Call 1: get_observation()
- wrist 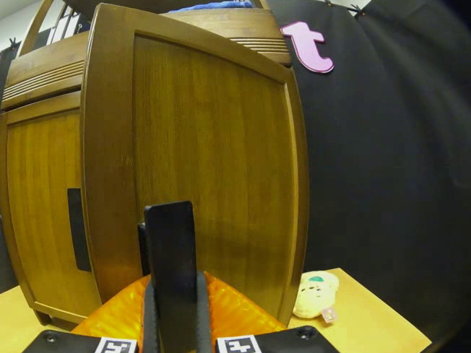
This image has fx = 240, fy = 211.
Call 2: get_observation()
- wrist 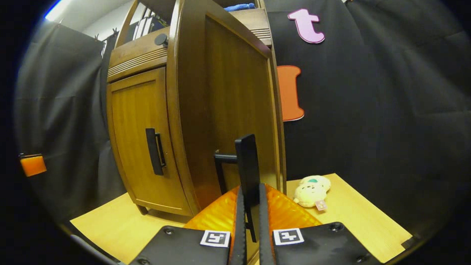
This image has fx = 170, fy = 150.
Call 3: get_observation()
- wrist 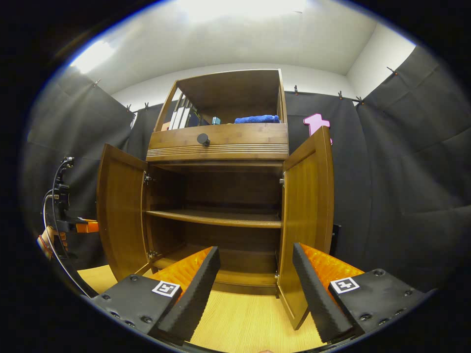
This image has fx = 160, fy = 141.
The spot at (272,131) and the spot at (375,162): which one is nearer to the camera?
The spot at (272,131)
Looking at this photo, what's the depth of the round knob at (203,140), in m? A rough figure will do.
Approx. 0.52 m
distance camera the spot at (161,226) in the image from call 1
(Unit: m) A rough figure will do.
Approx. 0.12 m
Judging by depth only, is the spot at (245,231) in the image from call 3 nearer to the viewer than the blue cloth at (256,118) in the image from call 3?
No
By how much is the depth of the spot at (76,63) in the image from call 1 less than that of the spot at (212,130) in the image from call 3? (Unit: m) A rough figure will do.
0.28 m
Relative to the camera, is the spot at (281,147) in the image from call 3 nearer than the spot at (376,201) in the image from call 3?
Yes
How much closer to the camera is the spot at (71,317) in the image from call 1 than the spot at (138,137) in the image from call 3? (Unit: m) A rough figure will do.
0.77 m
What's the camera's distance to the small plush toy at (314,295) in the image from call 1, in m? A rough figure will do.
Approx. 0.53 m
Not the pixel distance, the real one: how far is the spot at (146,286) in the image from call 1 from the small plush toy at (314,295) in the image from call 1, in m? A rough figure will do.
Approx. 0.57 m
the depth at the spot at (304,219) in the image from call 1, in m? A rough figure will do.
Approx. 0.33 m
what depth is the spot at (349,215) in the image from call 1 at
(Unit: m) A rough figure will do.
Approx. 0.83 m
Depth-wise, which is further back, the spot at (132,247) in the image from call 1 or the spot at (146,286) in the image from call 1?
The spot at (132,247) in the image from call 1
